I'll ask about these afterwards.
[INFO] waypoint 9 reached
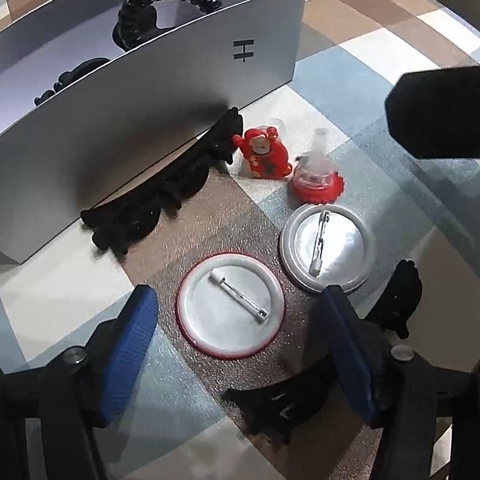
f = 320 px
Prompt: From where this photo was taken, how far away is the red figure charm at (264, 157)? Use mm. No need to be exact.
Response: 137

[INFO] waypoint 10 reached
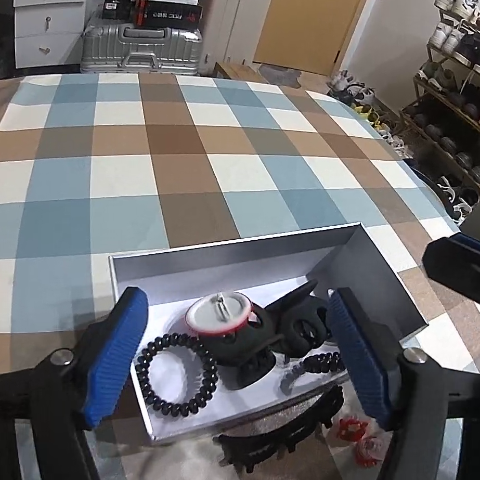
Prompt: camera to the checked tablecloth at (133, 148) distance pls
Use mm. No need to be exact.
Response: 332

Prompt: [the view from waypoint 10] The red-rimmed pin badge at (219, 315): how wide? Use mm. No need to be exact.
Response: 41

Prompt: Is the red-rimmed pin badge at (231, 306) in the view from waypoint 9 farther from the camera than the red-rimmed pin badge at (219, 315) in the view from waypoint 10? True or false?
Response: false

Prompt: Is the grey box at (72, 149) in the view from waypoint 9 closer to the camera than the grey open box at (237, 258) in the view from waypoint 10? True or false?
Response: true

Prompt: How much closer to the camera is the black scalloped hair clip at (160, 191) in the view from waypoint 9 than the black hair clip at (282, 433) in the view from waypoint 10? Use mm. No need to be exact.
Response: 28

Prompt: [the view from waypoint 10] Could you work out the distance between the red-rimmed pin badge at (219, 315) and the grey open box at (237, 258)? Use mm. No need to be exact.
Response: 40

